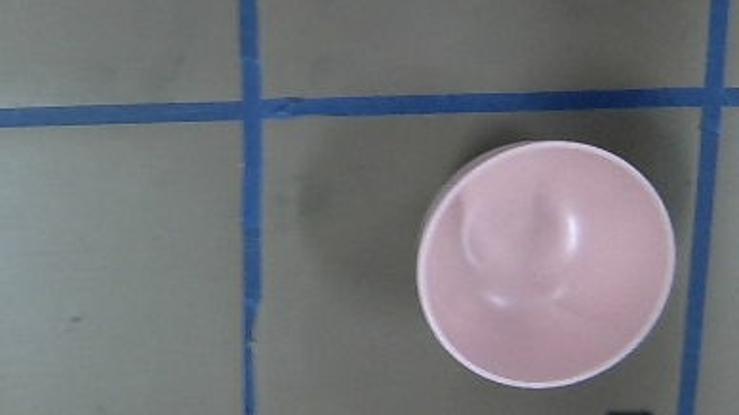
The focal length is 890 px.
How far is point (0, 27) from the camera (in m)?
0.43
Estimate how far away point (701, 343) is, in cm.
47.6
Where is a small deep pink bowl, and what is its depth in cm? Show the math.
Position in the image: (545, 273)
Endpoints: (546, 141), (546, 387)
Size in pixels = 387 - 141 = 246 px
Actual size ≈ 11.9 cm
Depth = focal length * actual size / size in pixels = 890 * 11.9 / 246 = 43.1 cm
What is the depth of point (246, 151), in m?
0.45
